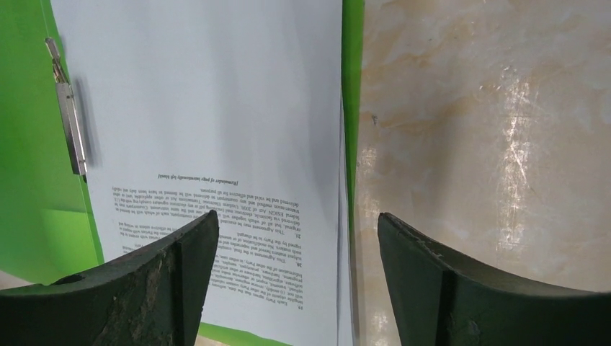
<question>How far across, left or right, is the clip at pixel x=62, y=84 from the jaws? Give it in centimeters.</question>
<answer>left: 18.5 cm</answer>
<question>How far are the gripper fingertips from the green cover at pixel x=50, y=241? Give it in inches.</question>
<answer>around 13.1 in</answer>
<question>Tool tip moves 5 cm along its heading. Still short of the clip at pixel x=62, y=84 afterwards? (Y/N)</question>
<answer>Y</answer>
